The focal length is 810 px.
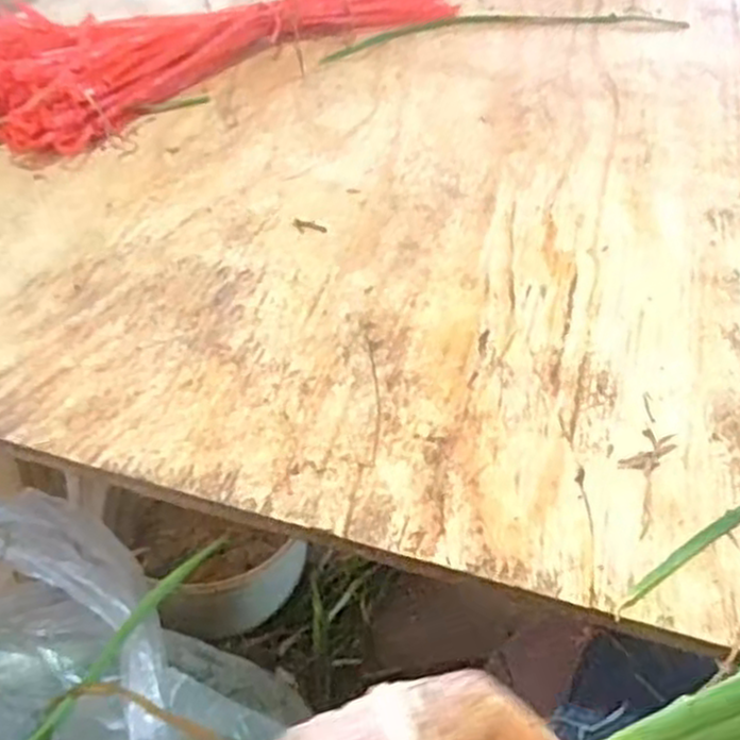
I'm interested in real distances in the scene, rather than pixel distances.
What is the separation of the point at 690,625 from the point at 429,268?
0.679 feet

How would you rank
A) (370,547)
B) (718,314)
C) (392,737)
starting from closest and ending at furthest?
1. (392,737)
2. (370,547)
3. (718,314)

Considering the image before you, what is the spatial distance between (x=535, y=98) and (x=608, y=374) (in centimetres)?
23.3

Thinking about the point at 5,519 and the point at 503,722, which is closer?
the point at 503,722

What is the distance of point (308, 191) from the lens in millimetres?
451

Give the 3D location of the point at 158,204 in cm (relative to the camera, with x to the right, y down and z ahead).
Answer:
(-11.4, -8.9, 43.4)

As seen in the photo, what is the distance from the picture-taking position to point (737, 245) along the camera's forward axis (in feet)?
1.474

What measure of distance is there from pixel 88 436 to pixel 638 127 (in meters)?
0.385

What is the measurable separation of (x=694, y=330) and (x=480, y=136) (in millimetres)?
180

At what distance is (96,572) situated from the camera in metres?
0.394

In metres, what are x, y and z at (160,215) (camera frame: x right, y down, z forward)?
(-0.112, -0.083, 0.429)

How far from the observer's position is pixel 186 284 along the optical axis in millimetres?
399

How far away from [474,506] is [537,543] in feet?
0.093

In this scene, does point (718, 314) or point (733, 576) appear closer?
point (733, 576)

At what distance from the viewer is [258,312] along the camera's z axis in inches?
15.44

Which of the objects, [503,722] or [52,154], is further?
[52,154]

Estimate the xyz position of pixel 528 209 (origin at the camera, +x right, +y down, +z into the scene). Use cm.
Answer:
(8.9, -9.0, 45.5)

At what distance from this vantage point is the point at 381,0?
0.573 meters

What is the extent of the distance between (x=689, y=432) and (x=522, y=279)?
0.370ft

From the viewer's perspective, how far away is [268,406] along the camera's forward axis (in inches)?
14.00

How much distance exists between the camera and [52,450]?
1.090 ft

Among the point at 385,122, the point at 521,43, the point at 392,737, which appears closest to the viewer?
the point at 392,737

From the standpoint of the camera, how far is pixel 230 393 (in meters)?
0.358
